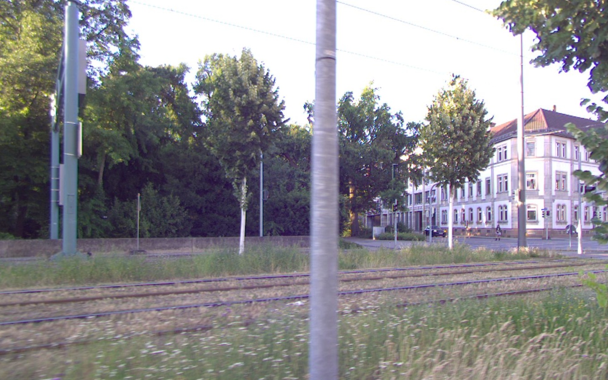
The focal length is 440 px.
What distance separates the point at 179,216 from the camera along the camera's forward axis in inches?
1005

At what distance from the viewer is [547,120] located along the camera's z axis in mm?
55766

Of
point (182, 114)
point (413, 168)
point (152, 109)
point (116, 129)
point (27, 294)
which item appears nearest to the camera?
point (27, 294)

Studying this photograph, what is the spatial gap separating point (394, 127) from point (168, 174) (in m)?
34.1

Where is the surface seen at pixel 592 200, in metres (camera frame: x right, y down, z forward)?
(3.38, 0.12, 5.22)

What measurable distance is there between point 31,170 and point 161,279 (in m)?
16.9

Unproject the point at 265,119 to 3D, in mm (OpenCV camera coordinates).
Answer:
(-1246, -2176, 14409)

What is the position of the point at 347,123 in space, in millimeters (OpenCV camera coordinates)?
(5413, -7964, 56175)

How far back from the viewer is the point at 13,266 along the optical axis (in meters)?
9.49

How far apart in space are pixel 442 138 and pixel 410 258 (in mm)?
6673

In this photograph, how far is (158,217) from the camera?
24.6 m

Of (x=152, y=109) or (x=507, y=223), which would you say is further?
(x=507, y=223)

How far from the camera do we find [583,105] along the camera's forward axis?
210 inches

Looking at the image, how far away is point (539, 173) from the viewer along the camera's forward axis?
53.3 metres

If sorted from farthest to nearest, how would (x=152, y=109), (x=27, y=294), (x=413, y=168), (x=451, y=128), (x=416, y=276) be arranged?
(x=413, y=168) > (x=152, y=109) > (x=451, y=128) > (x=416, y=276) > (x=27, y=294)

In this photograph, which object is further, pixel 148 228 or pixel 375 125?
pixel 375 125

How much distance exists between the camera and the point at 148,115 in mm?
30639

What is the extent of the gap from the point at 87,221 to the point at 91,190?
105 inches

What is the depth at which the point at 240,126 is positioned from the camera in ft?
47.4

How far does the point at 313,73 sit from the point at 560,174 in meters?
61.1

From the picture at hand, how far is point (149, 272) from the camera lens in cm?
1060

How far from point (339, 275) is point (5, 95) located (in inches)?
819

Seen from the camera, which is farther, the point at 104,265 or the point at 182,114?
the point at 182,114
